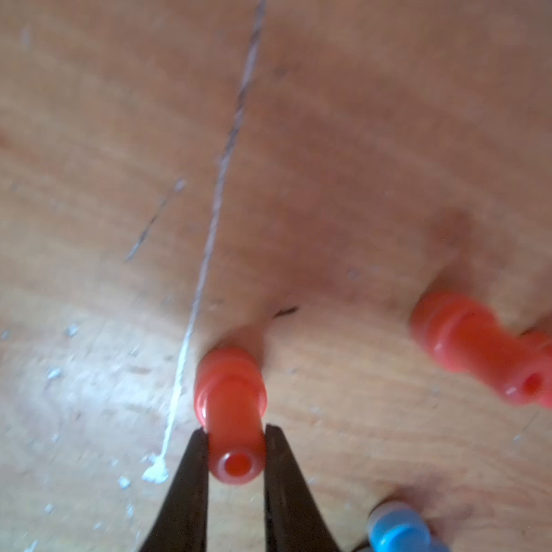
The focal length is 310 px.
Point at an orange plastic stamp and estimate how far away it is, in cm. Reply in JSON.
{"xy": [230, 388], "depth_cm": 10.0}
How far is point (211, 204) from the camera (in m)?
0.104
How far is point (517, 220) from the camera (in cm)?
11.8
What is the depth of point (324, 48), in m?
0.095
